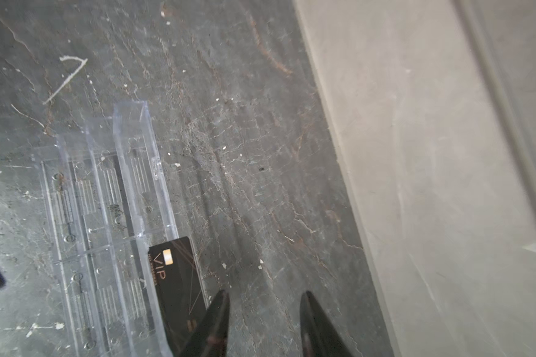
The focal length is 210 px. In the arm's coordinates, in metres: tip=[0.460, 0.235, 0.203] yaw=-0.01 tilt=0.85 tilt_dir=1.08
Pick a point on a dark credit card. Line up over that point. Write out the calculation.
Dark credit card: at (175, 277)
Going straight down, the gripper lands at: (192, 264)
Error right in the image: about -0.028 m
Error up in the image: about 0.000 m
Image right, in the arm's axes = (cos(yaw), sin(yaw)) = (cos(-0.01), sin(-0.01)) = (1.000, -0.010)
Image up, in the arm's axes = (-sin(yaw), cos(yaw)) = (0.010, 1.000)
Move = error right * image right + error up * image up = -0.028 * (1.000, -0.010) + 0.000 * (0.010, 1.000) = (-0.028, 0.000) m
Target = tip + move = (0.460, 0.235) + (-0.028, 0.000) = (0.432, 0.235) m
Distance to move = sqrt((-0.028)^2 + 0.000^2) = 0.028 m
Lined up before the move (within 0.02 m)? 0.028 >= 0.02, so no
